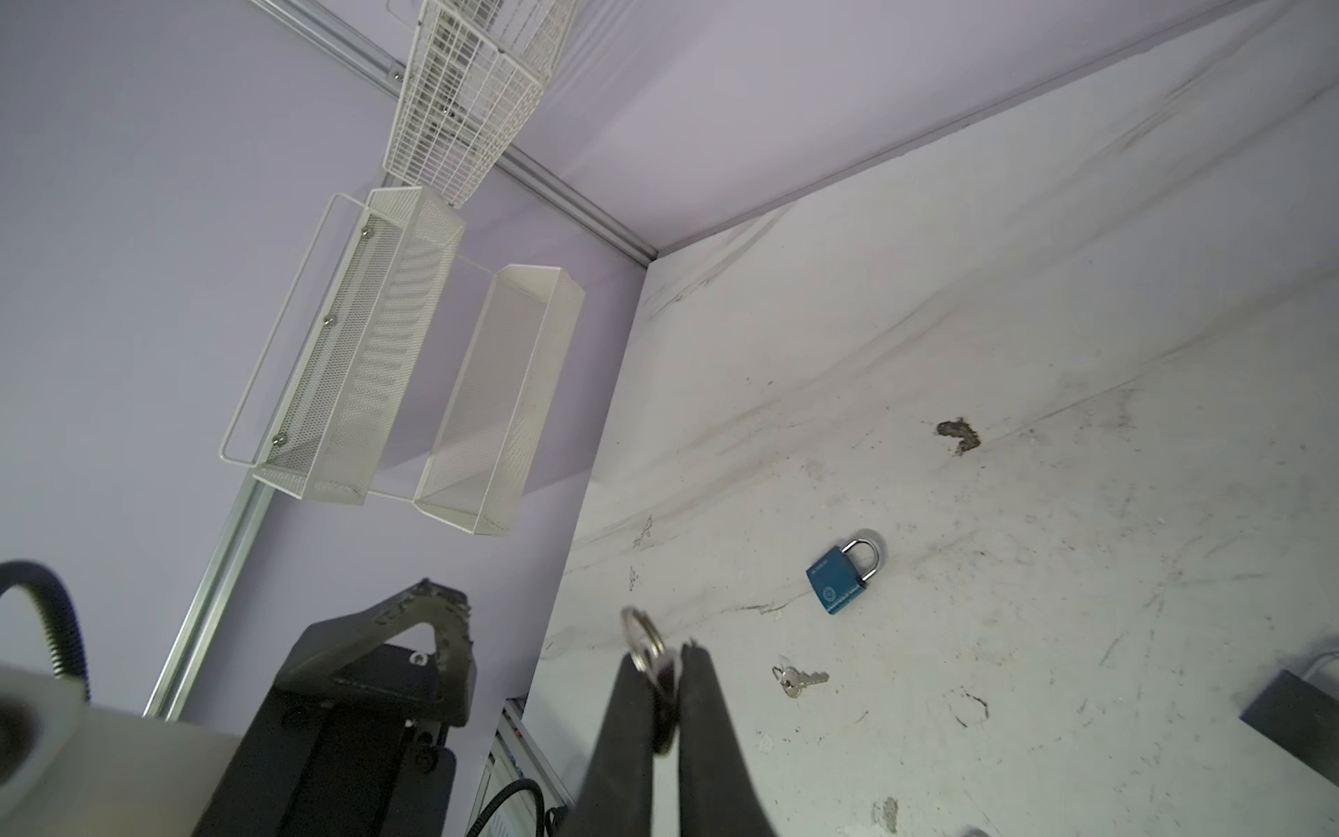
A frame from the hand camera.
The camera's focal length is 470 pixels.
Operator: Would a stick that only spans the distance from the camera to the blue padlock be long enough to touch the small silver key near <661, 681> from the camera?
Robot: yes
Operator: Would it be a mistake to say the small silver key near <661, 681> is farther from the camera than the blue padlock?
Robot: yes
